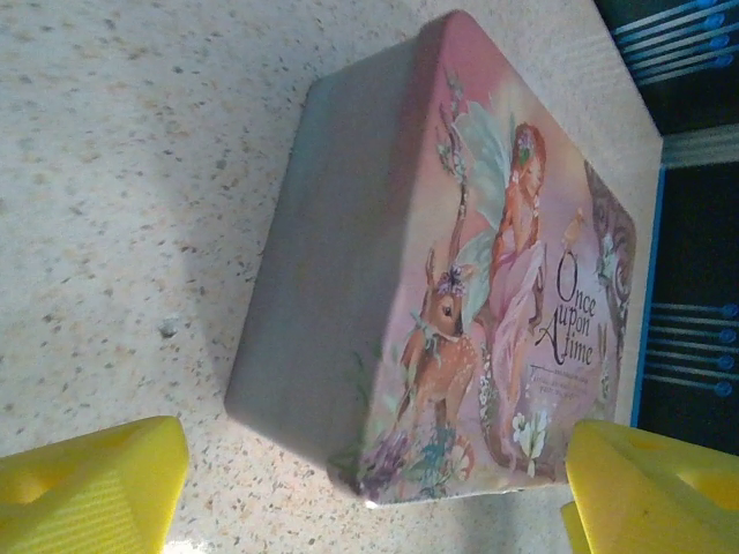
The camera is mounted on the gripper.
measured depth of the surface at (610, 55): 516 millimeters
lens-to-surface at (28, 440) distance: 147 millimeters
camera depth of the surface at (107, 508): 68 millimeters
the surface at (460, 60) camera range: 164 millimeters
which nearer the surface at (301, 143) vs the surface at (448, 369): the surface at (448, 369)
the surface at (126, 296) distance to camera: 167 millimeters
